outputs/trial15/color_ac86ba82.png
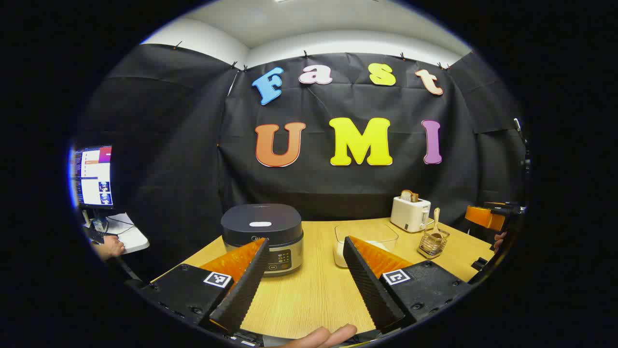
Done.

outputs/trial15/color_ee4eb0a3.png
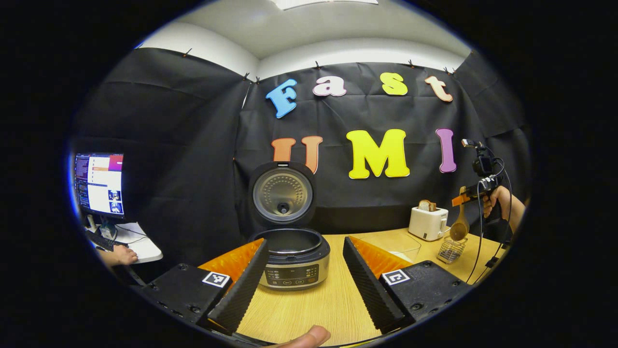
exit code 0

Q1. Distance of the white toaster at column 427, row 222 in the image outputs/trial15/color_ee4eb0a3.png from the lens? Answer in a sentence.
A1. Seen from the camera, the white toaster at column 427, row 222 in the image outputs/trial15/color_ee4eb0a3.png lies at a depth of 485 millimetres.

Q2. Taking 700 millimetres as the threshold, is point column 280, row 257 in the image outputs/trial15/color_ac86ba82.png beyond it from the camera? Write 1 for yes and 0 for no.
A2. 0

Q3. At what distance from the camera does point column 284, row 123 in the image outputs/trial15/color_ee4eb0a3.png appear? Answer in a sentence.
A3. The distance from the camera to point column 284, row 123 in the image outputs/trial15/color_ee4eb0a3.png is 937 millimetres.

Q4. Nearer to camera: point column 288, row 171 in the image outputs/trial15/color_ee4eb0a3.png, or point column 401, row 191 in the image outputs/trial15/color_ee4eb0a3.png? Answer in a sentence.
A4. Between point column 288, row 171 in the image outputs/trial15/color_ee4eb0a3.png and point column 401, row 191 in the image outputs/trial15/color_ee4eb0a3.png, the one that comes first in depth is point column 288, row 171 in the image outputs/trial15/color_ee4eb0a3.png.

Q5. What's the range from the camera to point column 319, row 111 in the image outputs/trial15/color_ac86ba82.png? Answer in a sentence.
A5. The estimated depth of point column 319, row 111 in the image outputs/trial15/color_ac86ba82.png from the camera is 781 millimetres.

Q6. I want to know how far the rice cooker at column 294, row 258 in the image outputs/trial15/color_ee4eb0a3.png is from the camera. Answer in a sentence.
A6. The picture puts the rice cooker at column 294, row 258 in the image outputs/trial15/color_ee4eb0a3.png at a depth of 274 millimetres.

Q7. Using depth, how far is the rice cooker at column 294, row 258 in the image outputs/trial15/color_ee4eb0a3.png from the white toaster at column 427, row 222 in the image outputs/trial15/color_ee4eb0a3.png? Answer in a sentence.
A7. distance from the rice cooker at column 294, row 258 in the image outputs/trial15/color_ee4eb0a3.png to the white toaster at column 427, row 222 in the image outputs/trial15/color_ee4eb0a3.png is roughly 583 millimetres

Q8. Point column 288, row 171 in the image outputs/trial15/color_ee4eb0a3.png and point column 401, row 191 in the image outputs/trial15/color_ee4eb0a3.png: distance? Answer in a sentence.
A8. Taking depth into account, point column 288, row 171 in the image outputs/trial15/color_ee4eb0a3.png and point column 401, row 191 in the image outputs/trial15/color_ee4eb0a3.png are 584 millimetres apart.

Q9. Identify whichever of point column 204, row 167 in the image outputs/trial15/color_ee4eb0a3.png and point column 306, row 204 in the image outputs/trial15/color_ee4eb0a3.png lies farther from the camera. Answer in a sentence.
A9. Comparing how far point column 204, row 167 in the image outputs/trial15/color_ee4eb0a3.png and point column 306, row 204 in the image outputs/trial15/color_ee4eb0a3.png are from the camera, the farther is point column 204, row 167 in the image outputs/trial15/color_ee4eb0a3.png.

